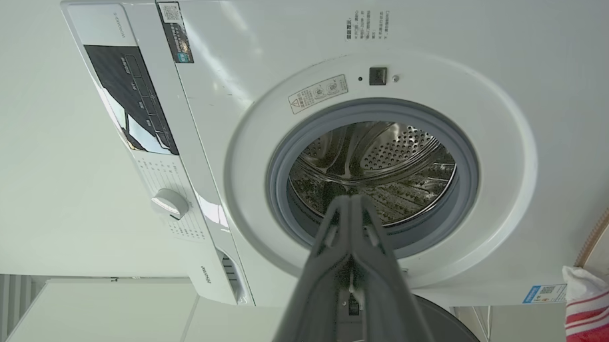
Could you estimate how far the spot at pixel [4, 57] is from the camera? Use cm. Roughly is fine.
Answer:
100
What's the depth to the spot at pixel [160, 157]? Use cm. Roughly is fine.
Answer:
52
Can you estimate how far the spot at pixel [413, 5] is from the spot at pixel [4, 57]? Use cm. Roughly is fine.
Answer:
115
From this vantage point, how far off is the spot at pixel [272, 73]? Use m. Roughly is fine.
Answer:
0.41
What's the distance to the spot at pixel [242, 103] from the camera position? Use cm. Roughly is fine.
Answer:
43
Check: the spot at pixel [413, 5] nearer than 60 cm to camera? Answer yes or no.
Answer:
yes
